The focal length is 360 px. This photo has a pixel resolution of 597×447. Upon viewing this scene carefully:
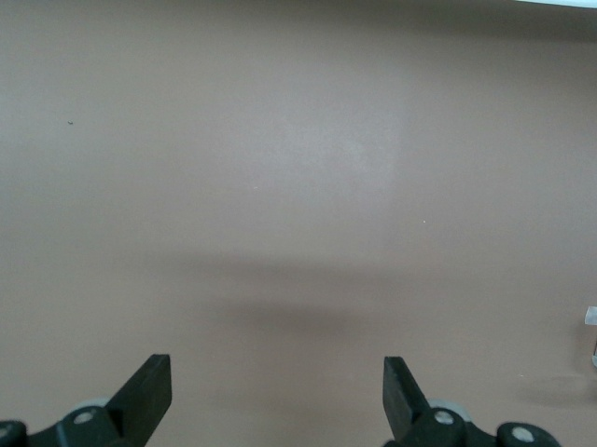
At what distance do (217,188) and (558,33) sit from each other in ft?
1.893

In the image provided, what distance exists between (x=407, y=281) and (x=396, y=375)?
47.7cm

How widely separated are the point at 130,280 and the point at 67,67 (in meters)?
0.354

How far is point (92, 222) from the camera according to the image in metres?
0.587

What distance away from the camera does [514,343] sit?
23.24 inches

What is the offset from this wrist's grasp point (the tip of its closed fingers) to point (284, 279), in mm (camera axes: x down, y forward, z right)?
(23, 425, -16)

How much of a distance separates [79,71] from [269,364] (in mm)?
563

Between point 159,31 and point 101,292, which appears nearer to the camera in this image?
point 159,31

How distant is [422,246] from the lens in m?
0.580

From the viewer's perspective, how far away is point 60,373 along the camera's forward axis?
610mm

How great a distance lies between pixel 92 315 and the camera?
0.600 meters

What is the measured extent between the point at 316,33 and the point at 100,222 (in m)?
0.458

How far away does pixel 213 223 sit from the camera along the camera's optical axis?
58.4 centimetres

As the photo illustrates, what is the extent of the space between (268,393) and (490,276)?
0.414m

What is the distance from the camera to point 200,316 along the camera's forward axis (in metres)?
0.597

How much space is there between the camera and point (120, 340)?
23.73 inches

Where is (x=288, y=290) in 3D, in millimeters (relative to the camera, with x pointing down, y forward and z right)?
(102, 590, -21)

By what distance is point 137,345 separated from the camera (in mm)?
603

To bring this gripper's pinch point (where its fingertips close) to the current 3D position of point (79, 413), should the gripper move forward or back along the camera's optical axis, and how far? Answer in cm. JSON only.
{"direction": "back", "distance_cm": 6.0}

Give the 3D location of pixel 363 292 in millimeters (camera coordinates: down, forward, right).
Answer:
(106, 588, 101)

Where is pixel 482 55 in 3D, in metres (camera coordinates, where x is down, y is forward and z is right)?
(-0.267, 0.554, 0.280)

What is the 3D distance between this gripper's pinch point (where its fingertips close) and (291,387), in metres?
0.485

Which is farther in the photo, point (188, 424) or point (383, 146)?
point (188, 424)

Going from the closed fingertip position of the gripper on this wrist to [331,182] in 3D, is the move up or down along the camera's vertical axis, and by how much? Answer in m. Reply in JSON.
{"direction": "up", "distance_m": 0.133}
